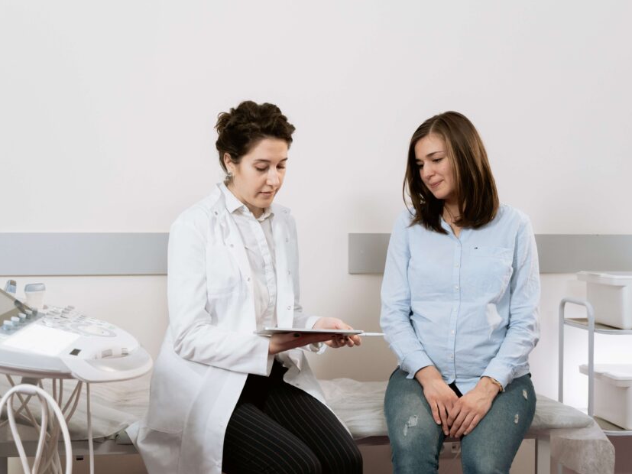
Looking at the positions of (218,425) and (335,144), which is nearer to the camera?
(218,425)

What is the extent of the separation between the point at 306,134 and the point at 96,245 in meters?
0.77

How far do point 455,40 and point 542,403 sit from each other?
1.24m

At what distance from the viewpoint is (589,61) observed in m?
2.60

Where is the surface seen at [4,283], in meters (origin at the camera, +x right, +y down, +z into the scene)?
(-0.97, 0.14, 2.28)

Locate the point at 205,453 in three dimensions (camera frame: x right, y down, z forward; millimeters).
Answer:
(-248, 485, 1640)

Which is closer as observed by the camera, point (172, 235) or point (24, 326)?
point (24, 326)

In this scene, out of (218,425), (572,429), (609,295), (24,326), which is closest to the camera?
(24,326)

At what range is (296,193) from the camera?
8.00 ft

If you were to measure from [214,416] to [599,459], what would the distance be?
108 cm

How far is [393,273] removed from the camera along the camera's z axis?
79.7 inches

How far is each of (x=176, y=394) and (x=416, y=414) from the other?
1.88 feet

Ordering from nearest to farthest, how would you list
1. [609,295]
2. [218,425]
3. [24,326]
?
1. [24,326]
2. [218,425]
3. [609,295]

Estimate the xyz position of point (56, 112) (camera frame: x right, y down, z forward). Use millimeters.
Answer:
(-820, -394, 2310)

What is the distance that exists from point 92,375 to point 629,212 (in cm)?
215

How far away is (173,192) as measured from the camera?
7.77 ft

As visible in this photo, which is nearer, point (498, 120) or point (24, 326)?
point (24, 326)

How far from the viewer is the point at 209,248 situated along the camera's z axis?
1776 mm

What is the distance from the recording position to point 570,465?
2028 millimetres

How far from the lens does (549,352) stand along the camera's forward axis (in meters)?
2.61

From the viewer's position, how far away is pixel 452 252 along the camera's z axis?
1.95 meters

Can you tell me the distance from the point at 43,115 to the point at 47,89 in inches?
3.4

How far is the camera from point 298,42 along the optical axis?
7.95 feet
